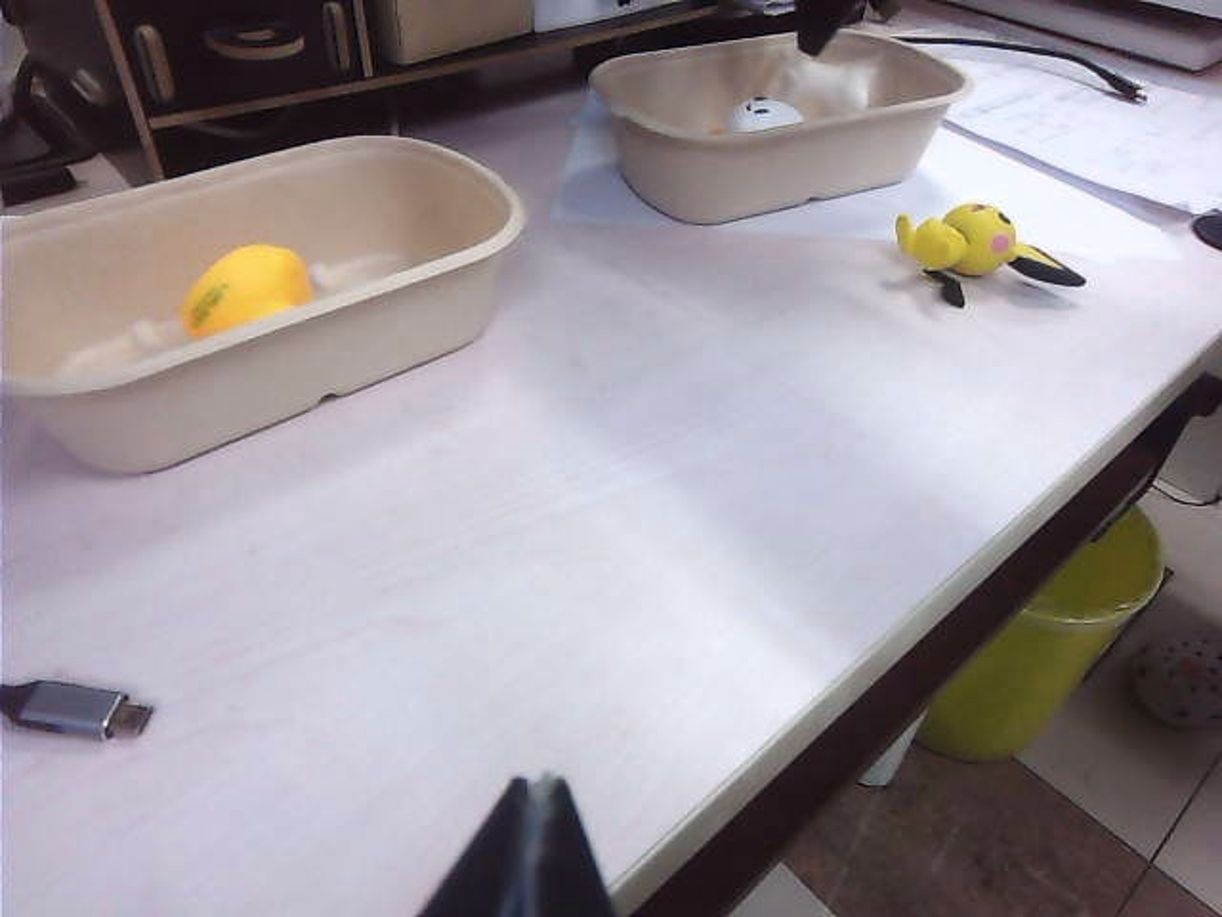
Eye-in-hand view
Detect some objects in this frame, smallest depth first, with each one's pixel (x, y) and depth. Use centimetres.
1. grey USB-C connector: [44, 705]; 20.7 cm
2. black cable: [12, 698]; 20.8 cm
3. yellow lemon: [251, 281]; 29.9 cm
4. beige rectangular container: [79, 276]; 31.1 cm
5. yellow plush toy: [974, 239]; 36.6 cm
6. white ball: [755, 113]; 42.0 cm
7. white paper sheet: [1056, 216]; 42.9 cm
8. beige rectangular container: [871, 106]; 48.6 cm
9. white paper sheet: [1167, 149]; 49.7 cm
10. black cable: [1127, 88]; 56.1 cm
11. yellow-green trash bin: [999, 702]; 88.1 cm

